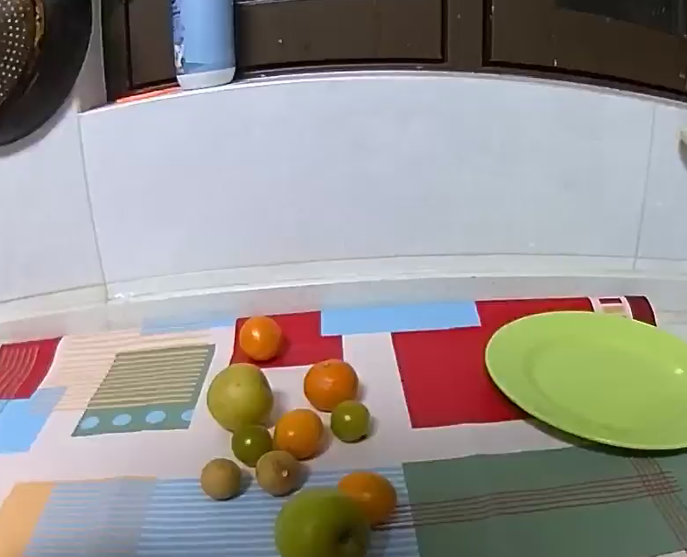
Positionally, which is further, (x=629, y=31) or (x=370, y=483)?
(x=629, y=31)

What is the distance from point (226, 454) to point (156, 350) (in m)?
0.193

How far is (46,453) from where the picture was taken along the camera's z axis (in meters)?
0.372

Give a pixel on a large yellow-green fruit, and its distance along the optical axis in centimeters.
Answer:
[239, 395], 36.9 centimeters

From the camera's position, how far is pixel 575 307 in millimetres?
527

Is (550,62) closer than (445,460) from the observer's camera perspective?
No

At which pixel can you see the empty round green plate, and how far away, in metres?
(609, 380), 0.414 metres

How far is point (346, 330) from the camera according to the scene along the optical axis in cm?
52.2

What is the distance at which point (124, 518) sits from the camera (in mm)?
303

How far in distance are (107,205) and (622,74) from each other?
1.908 feet

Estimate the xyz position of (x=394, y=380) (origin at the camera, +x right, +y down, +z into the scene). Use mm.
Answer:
(42, 85, 442)

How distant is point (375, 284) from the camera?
54.5 cm

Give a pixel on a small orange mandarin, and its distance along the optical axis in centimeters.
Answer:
(368, 496), 28.1 centimeters

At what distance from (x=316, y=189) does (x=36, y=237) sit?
0.310 meters

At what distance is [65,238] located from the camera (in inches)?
20.91

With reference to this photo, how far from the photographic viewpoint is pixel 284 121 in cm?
50.3

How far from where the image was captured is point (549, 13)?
52.4 centimetres

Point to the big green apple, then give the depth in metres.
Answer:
(322,533), 0.239 metres

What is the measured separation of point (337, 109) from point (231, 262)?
0.186 meters

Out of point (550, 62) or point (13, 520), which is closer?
point (13, 520)

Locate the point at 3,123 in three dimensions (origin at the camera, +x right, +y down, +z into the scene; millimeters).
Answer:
(-342, -177, 457)
